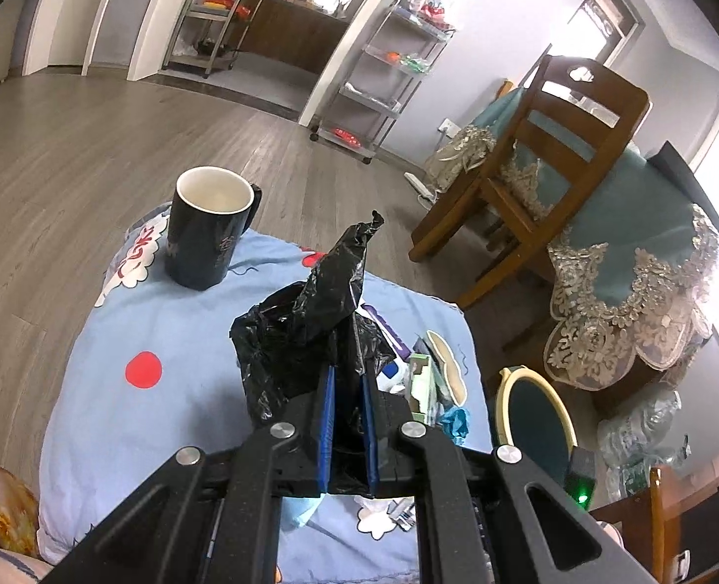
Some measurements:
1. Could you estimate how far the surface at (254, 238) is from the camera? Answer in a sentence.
The surface at (254, 238) is at a depth of 38.7 cm.
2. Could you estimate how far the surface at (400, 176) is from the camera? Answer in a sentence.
The surface at (400, 176) is at a depth of 166.1 cm.
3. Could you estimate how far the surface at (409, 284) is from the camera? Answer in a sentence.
The surface at (409, 284) is at a depth of 98.7 cm.
